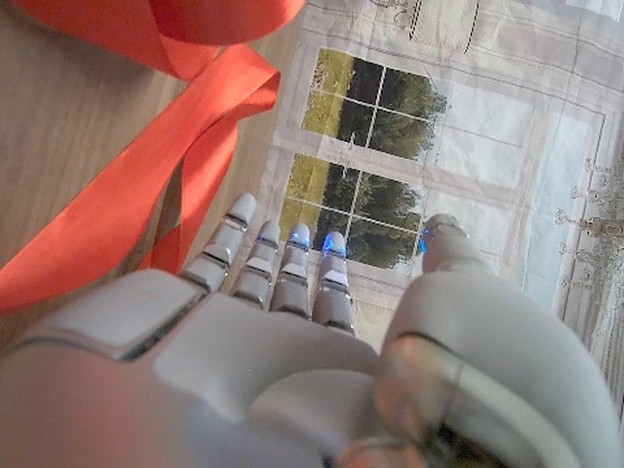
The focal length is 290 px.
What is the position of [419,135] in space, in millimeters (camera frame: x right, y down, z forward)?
(200, -168, 537)

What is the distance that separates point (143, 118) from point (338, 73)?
1.481 ft

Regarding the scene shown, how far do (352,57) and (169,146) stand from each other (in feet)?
1.502

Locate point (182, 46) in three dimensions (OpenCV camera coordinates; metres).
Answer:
(-0.055, -0.074, 0.128)

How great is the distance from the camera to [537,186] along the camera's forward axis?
53.4cm

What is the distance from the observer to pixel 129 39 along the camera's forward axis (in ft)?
0.355

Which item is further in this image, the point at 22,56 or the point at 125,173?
the point at 125,173

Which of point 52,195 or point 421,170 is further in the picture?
point 421,170

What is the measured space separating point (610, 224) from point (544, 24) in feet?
1.212

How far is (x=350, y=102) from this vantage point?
54.2cm

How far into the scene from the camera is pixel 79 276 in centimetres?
14.6

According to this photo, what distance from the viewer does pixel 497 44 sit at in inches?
21.48

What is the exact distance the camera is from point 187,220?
21.9 centimetres

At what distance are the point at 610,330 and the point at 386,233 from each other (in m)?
0.453

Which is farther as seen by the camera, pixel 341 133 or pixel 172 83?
pixel 341 133

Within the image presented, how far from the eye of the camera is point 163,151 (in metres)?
0.198

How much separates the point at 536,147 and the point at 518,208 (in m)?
0.112

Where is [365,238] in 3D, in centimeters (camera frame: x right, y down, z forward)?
(10.0, 0.8, 52.8)

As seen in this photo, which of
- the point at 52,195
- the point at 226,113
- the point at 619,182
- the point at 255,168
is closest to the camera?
the point at 52,195

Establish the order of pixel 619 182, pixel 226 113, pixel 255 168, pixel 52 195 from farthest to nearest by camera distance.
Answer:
1. pixel 619 182
2. pixel 255 168
3. pixel 226 113
4. pixel 52 195

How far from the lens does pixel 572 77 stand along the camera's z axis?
54.3cm

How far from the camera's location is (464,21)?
1.801 ft

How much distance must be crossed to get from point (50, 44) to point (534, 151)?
672 millimetres
